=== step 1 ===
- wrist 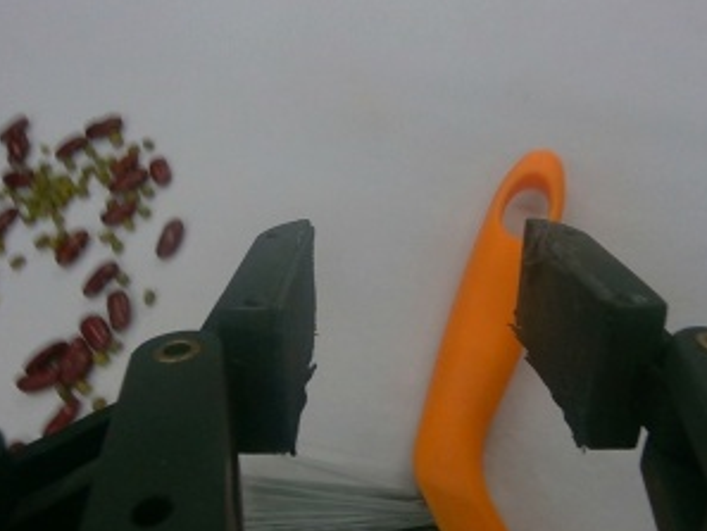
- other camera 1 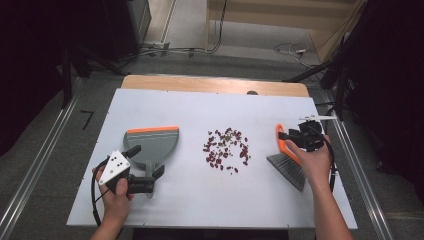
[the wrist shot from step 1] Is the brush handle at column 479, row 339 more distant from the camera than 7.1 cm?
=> yes
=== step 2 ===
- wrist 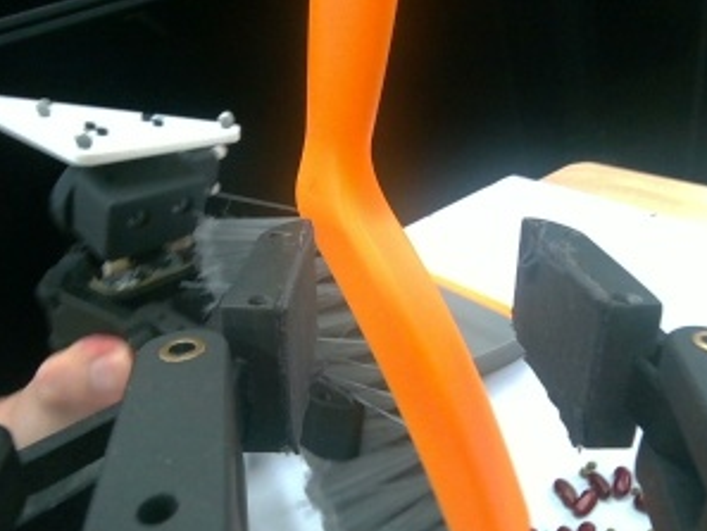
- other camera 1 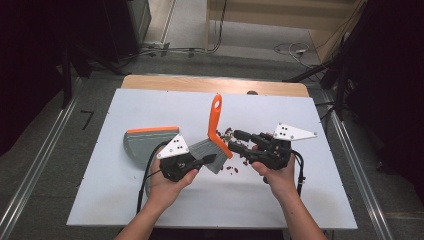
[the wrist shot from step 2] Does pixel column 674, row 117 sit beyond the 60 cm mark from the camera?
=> yes
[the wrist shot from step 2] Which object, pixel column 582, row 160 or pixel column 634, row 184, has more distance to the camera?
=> pixel column 582, row 160
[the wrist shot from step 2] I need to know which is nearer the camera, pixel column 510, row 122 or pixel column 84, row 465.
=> pixel column 84, row 465
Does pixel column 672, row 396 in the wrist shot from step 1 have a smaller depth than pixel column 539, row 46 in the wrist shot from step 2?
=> yes
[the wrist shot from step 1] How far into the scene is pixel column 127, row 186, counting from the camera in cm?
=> 21.9 cm
